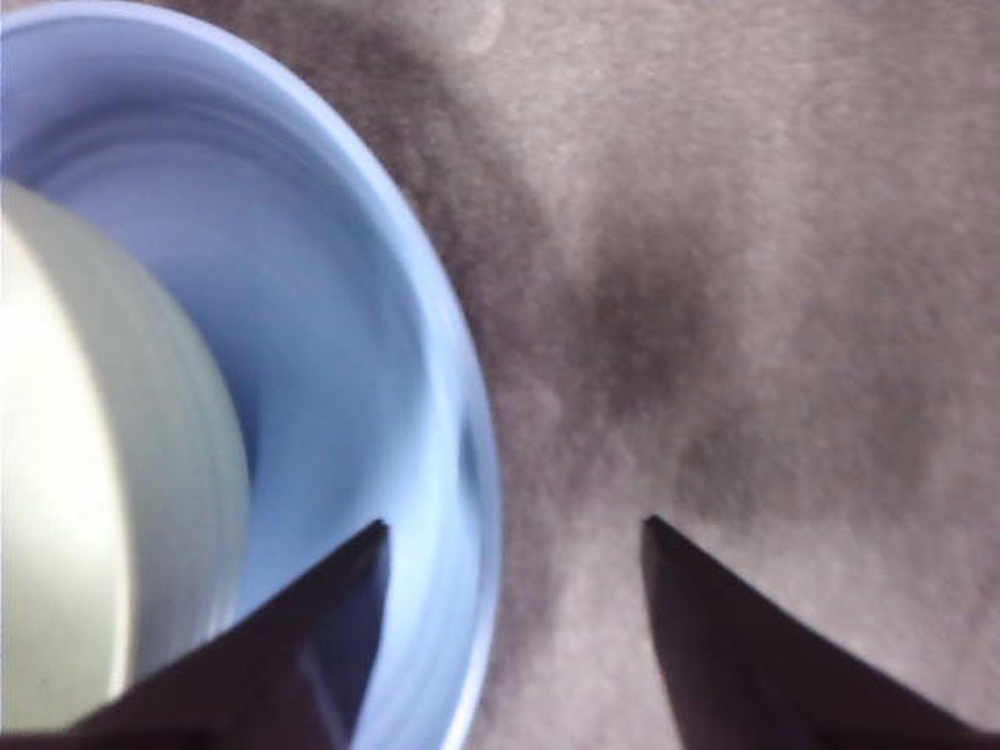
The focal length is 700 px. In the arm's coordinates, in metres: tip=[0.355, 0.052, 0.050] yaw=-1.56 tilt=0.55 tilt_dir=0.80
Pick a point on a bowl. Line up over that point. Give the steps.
Bowl: pixel (158, 125)
Spot straight below the gripper: (562, 517)
Error right in the image ≈ -0.093 m
Error up in the image ≈ 0.086 m
Image right, in the arm's axes = (cos(yaw), sin(yaw)) = (cos(-1.56), sin(-1.56)) = (0.011, -1.000)
Image up, in the arm's axes = (-sin(yaw), cos(yaw)) = (1.000, 0.011)
Move = error right · image right + error up · image up = -0.093 · (0.011, -1.000) + 0.086 · (1.000, 0.011) = (0.085, 0.094) m
Goal = tip + move = (0.355, 0.052) + (0.085, 0.094) = (0.440, 0.146) m
Distance to move = √(0.085² + 0.094²) = 0.127 m
Lined up before the move (within 0.02 m)? 0.127 ≥ 0.02, so no
